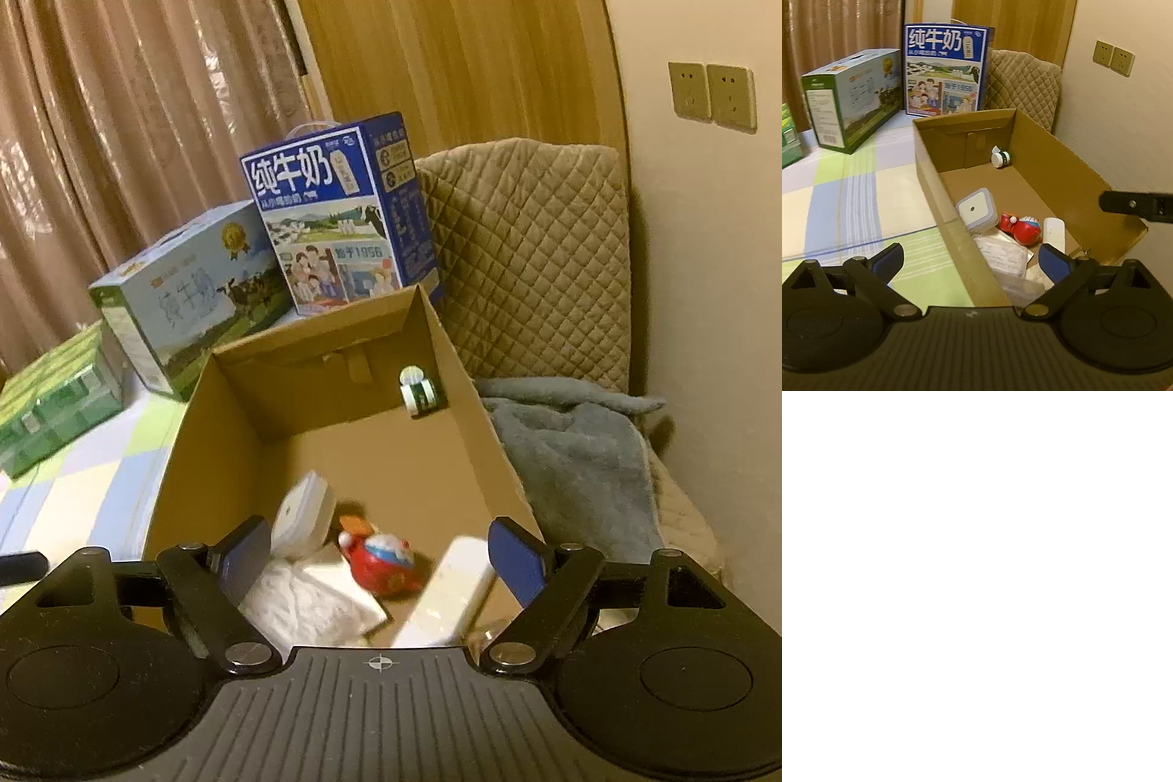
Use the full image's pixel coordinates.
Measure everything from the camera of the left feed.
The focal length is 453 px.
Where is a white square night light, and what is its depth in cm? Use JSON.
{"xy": [302, 520], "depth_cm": 33.0}
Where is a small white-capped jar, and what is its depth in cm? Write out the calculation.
Pixel: (419, 391)
Edge pixels: (409, 365), (427, 413)
Apparent size = sqrt((427 - 409)**2 + (413 - 365)**2) = 51 px
Real size ~ 5.2 cm
Depth = focal length * real size / apparent size = 453 * 5.2 / 51 = 46.2 cm
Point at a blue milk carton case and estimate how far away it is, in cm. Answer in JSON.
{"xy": [338, 211], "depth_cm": 53.2}
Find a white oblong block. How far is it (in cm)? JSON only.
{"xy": [447, 595], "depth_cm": 29.1}
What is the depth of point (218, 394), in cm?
40.5
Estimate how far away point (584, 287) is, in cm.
68.8
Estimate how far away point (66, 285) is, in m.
1.384
